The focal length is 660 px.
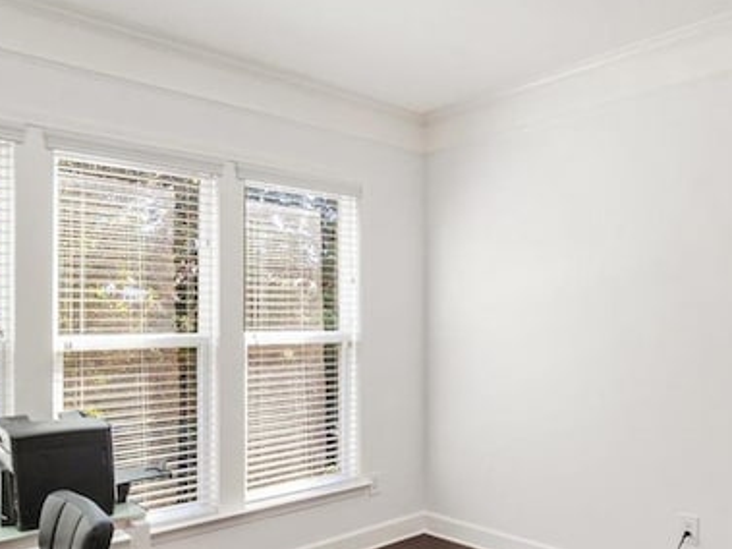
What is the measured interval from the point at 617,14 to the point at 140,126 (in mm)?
2150

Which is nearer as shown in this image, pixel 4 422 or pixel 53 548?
pixel 53 548

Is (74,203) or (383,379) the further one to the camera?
(383,379)

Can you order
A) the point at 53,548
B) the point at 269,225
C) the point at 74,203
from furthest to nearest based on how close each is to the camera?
the point at 269,225, the point at 74,203, the point at 53,548

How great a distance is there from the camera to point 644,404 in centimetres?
321

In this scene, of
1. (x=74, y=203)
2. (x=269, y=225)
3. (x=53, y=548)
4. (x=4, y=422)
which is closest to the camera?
(x=53, y=548)

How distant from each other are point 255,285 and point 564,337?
1683 mm

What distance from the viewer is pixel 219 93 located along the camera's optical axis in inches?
133

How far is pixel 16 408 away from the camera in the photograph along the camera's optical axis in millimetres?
2645

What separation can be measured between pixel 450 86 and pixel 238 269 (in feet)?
5.16

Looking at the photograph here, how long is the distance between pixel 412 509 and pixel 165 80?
2.87 meters

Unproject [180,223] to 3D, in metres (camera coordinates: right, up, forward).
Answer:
(-0.90, 0.24, 3.25)

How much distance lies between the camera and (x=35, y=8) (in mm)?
2796

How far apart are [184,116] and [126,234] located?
64 cm

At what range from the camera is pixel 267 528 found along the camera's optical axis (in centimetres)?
340

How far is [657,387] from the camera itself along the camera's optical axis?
3171mm

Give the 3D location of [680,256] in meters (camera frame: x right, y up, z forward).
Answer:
(1.48, 0.08, 3.13)

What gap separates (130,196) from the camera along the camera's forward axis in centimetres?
308

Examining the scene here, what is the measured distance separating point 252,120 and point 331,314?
3.82ft

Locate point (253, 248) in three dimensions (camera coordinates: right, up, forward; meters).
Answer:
(-0.59, 0.13, 3.53)

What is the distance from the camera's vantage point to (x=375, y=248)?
406cm

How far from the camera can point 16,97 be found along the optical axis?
8.99 ft

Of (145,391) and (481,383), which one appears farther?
(481,383)
